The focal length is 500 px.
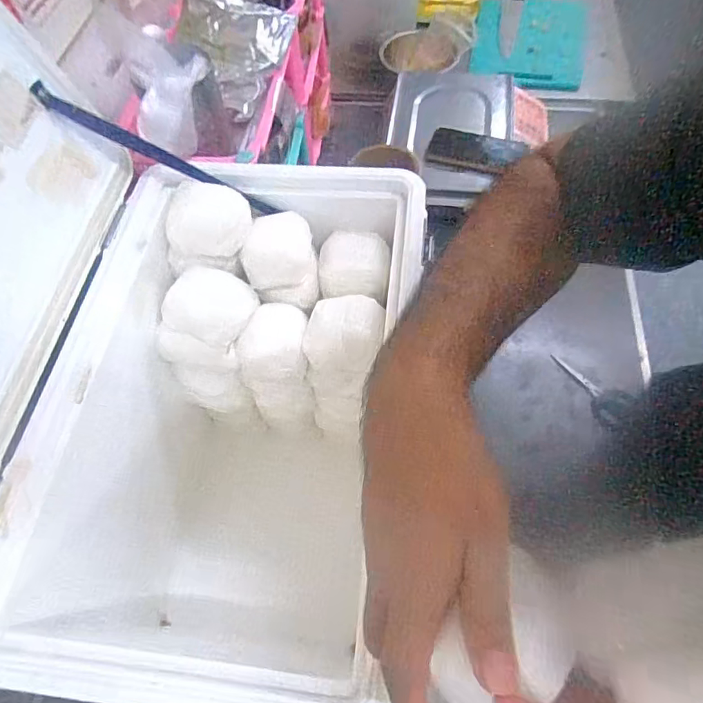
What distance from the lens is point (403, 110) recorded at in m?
1.065

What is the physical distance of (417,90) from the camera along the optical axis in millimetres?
1045

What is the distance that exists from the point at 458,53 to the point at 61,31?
744 millimetres

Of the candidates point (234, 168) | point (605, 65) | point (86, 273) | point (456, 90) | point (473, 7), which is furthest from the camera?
point (473, 7)

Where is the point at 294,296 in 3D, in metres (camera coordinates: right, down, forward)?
(-0.063, -0.061, 0.555)

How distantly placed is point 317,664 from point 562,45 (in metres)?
1.238

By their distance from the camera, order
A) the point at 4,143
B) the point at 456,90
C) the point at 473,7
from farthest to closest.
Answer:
1. the point at 473,7
2. the point at 456,90
3. the point at 4,143

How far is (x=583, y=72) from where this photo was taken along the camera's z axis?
42.21 inches

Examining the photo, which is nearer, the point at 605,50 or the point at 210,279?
the point at 210,279

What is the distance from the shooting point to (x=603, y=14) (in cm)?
114.9

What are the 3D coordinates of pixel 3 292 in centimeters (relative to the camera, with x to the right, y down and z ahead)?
(-29.4, -5.0, 42.1)

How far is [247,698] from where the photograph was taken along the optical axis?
12.33 inches

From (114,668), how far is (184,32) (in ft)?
2.405

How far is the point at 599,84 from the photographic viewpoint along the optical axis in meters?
1.083

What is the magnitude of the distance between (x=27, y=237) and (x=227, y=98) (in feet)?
1.150

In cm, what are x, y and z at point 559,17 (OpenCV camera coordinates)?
(45.6, -73.4, 109.4)

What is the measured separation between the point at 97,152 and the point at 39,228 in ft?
0.389

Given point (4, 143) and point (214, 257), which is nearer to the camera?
point (4, 143)

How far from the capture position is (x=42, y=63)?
0.464 metres

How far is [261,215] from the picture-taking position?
57.0cm

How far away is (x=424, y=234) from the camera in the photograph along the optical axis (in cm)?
50.4

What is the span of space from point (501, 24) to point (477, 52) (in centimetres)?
11.8
